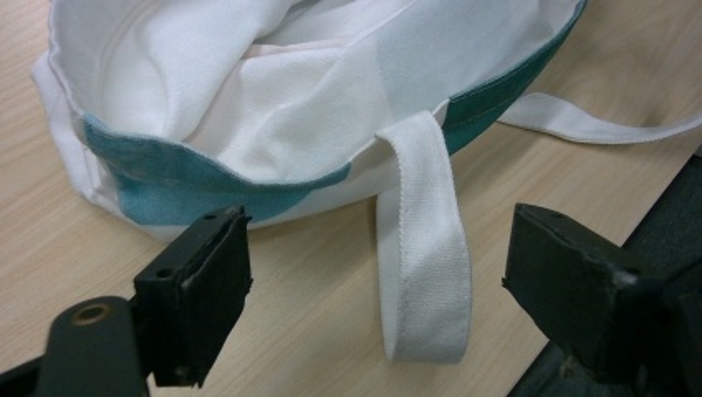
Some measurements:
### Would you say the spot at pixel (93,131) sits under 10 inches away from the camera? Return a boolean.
True

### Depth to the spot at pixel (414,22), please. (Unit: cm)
16.2 centimeters.

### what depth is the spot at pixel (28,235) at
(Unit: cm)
17.5 centimeters.

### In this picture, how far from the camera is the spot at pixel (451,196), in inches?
4.7 inches.

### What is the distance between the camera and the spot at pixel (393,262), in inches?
6.5 inches.

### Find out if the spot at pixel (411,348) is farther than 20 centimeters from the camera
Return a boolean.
False

